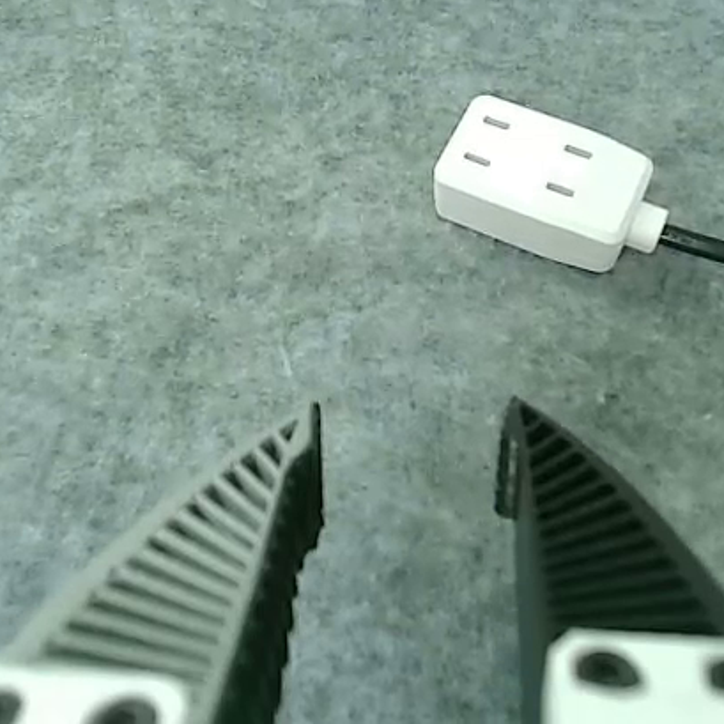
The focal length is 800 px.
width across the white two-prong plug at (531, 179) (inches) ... 1.3
